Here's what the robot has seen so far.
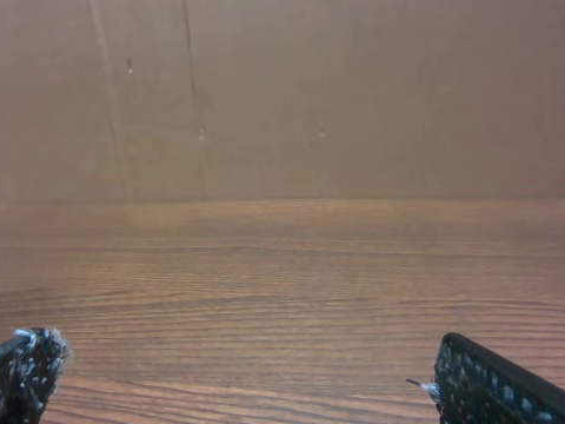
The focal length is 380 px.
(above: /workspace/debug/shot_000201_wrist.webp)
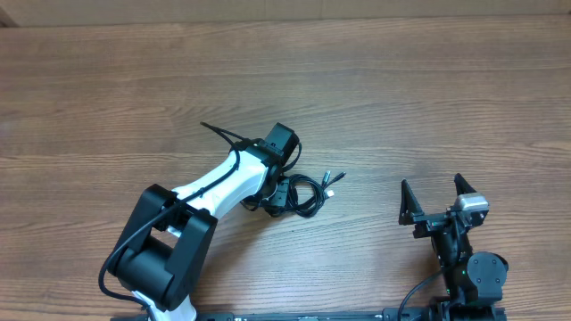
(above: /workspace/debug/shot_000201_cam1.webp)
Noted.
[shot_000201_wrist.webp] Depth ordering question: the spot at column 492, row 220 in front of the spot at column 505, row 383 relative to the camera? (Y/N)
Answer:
N
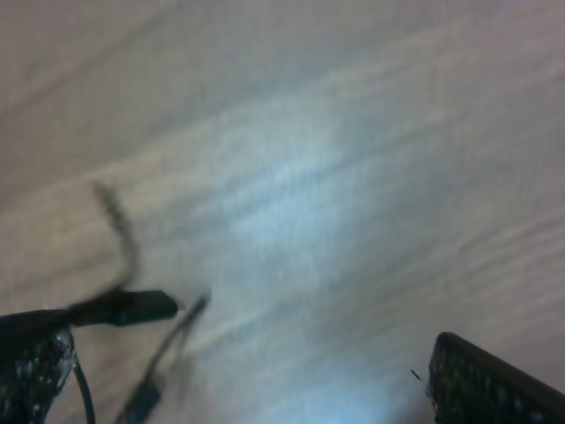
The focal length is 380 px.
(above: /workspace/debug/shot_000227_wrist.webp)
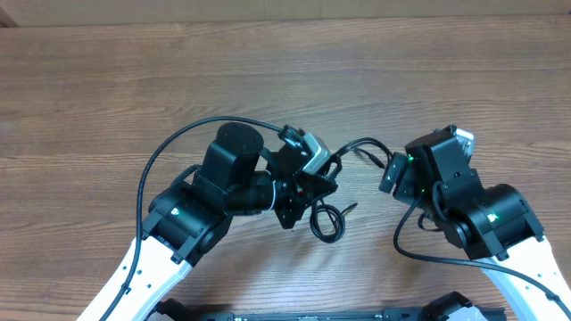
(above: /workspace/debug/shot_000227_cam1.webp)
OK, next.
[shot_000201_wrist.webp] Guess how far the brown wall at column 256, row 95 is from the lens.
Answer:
Approximately 57.7 centimeters.
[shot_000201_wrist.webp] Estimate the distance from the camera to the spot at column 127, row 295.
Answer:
Looks like 41.5 centimeters.
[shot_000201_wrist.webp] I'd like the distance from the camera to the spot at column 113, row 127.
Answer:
Roughly 60.8 centimeters from the viewpoint.
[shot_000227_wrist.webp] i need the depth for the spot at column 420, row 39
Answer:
31.3 centimeters, roughly.
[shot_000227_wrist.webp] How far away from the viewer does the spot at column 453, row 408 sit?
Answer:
The camera is 9.0 centimeters from the spot at column 453, row 408.
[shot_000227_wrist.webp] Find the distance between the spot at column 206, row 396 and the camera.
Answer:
I'd say 30.3 centimeters.
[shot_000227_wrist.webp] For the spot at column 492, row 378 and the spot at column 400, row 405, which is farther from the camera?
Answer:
That's the spot at column 400, row 405.
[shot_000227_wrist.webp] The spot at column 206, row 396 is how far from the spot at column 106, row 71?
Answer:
My estimate is 29.5 centimeters.
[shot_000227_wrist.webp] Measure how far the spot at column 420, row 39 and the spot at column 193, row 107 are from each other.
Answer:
Roughly 19.4 centimeters in a straight line.
